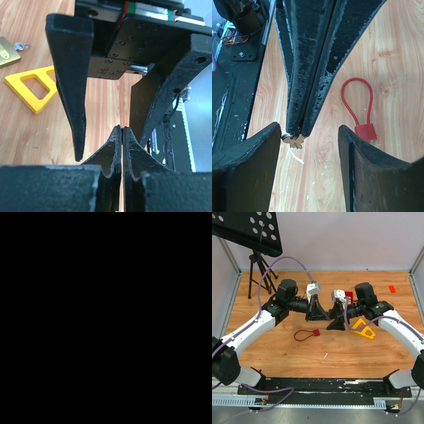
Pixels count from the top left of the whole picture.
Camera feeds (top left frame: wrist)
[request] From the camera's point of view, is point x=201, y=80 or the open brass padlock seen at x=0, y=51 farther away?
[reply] That's point x=201, y=80.
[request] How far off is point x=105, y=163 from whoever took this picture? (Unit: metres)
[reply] Somewhere near 0.080 m.
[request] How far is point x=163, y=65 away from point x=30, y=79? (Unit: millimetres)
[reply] Estimated: 364 mm.
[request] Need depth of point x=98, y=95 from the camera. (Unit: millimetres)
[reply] 474 mm or so.
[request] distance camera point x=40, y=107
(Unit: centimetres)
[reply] I'd say 39.4 cm.
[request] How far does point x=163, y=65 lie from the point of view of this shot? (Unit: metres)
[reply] The camera is 0.133 m from point x=163, y=65.
